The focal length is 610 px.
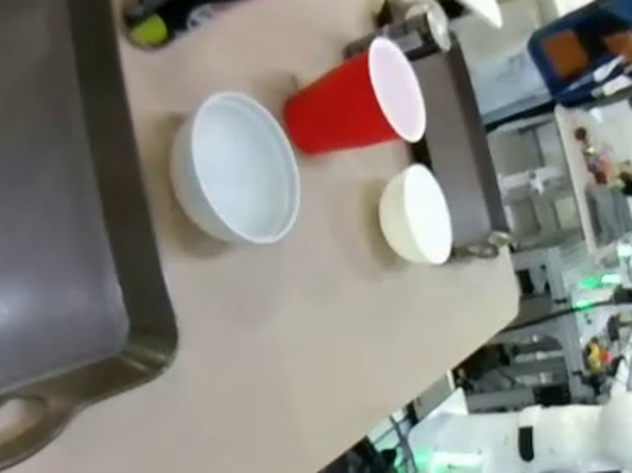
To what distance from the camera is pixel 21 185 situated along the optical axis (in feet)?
1.076

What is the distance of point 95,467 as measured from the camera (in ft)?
1.069

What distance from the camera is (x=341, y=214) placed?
631 millimetres

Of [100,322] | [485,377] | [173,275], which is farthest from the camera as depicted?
[485,377]

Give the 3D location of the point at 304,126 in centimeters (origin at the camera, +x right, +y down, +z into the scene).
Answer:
(-1.2, -10.3, 56.8)

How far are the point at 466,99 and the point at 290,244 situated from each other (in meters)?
0.622

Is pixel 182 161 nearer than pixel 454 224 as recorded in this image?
Yes

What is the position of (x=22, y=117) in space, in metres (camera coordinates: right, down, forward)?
(-0.175, -0.074, 0.336)

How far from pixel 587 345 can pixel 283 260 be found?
7.013ft

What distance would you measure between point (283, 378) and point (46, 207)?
0.241 meters

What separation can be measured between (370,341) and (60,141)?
37.8cm

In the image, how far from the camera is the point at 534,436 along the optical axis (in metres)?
0.884

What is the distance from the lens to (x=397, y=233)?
0.654 meters

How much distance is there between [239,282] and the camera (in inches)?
18.69

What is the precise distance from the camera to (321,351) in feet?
1.784

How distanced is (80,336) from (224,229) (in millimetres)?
132

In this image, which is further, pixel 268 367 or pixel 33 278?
pixel 268 367

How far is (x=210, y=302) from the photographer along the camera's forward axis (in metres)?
0.442

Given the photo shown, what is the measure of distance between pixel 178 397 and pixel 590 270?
2469 millimetres

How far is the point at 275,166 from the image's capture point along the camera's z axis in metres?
0.499

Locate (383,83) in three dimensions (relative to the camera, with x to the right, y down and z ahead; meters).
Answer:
(0.058, -0.135, 0.529)

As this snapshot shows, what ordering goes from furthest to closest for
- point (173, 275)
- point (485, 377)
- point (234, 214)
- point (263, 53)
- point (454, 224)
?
point (485, 377) → point (454, 224) → point (263, 53) → point (234, 214) → point (173, 275)

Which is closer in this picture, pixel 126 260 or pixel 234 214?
pixel 126 260
